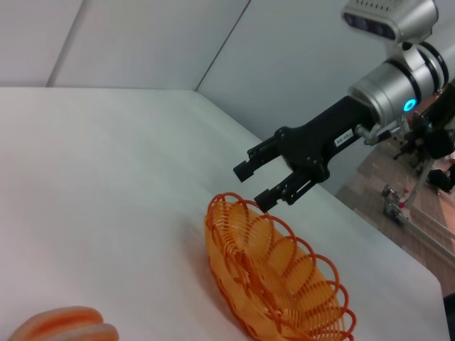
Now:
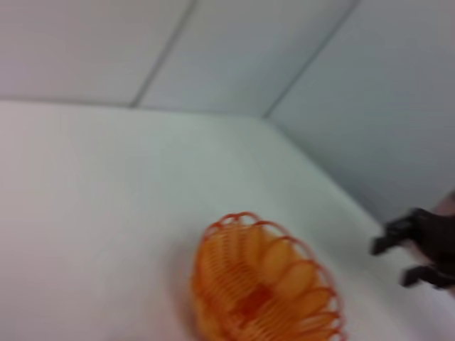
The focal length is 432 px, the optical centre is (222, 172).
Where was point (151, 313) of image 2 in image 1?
[82, 284]
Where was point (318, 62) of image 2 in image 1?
[237, 31]
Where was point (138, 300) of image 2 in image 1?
[66, 274]
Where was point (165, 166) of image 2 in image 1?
[87, 144]
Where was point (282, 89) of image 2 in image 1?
[206, 61]
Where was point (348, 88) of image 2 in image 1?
[270, 53]
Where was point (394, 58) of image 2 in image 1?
[309, 18]
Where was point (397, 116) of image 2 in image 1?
[318, 75]
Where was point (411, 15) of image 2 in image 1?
out of view
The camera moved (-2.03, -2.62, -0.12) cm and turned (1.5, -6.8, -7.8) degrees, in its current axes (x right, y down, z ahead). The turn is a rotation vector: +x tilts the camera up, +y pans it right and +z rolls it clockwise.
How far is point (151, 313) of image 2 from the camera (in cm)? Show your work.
Match in image 1: (82, 284)
Lens distortion: small
Without the rotation = (82, 284) rotated by (-1.5, 6.8, 7.8) degrees = (122, 276)
Disparity in y = 276 - 313 = -37 px
Pixels from centre = 276 - 172 = 104 px
Depth = (focal length * move down - pixels from centre * move ahead) / disparity = (432 * (-2.62) - 104 * (-0.12)) / (-37) = (-1131.84 - (-12.48)) / (-37) = -1119.36 / (-37) = 30.3 cm
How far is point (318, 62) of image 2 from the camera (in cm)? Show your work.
Match in image 1: (237, 31)
Lens distortion: small
Without the rotation = (237, 31) rotated by (-1.5, 6.8, 7.8) degrees = (307, 48)
Disparity in y = 48 - 62 = -14 px
Pixels from centre = 48 - 172 = -124 px
Depth = (focal length * move down - pixels from centre * move ahead) / disparity = (432 * (-2.62) - (-124) * (-0.12)) / (-14) = (-1131.84 - 14.88) / (-14) = -1146.72 / (-14) = 81.9 cm
